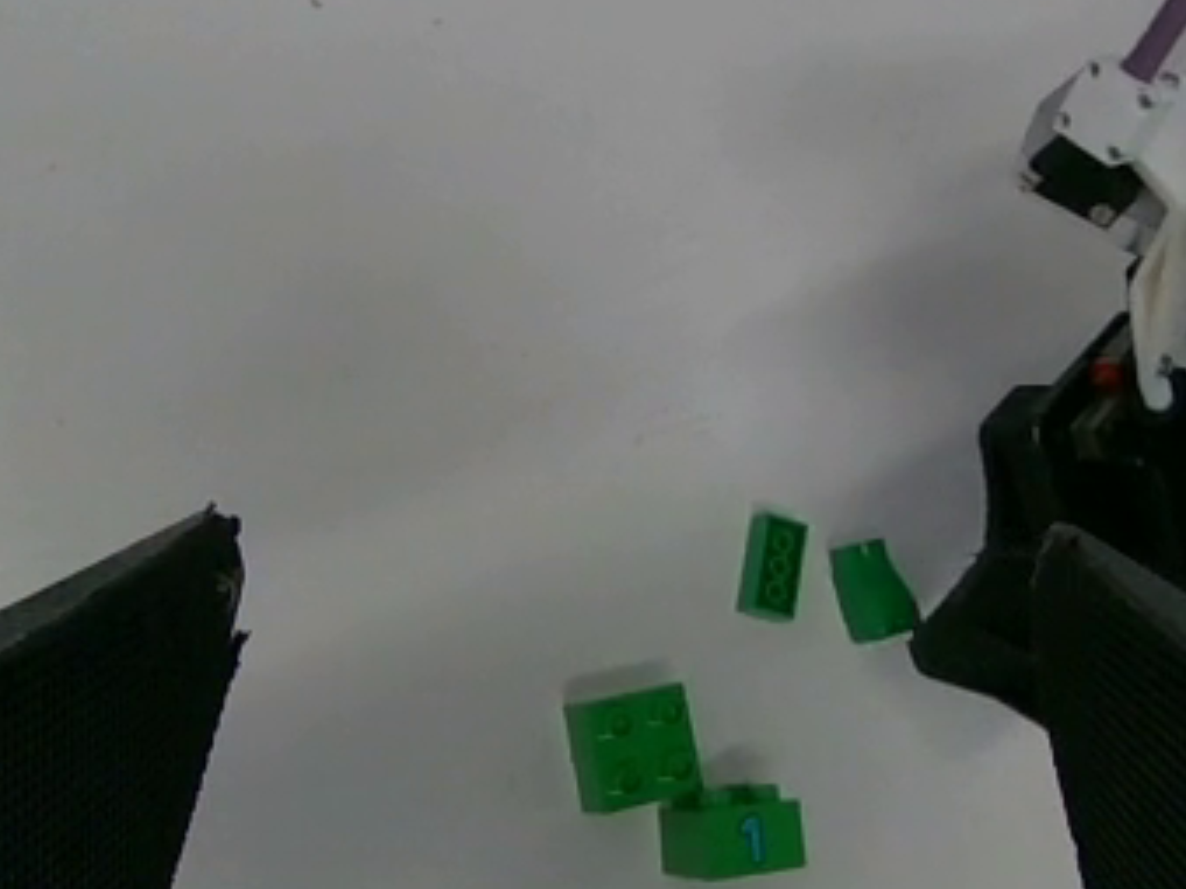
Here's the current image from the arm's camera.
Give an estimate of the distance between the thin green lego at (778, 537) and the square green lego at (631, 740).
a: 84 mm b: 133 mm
a
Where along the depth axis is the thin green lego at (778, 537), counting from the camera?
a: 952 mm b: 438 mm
b
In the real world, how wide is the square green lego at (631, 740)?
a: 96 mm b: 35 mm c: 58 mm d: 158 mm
b
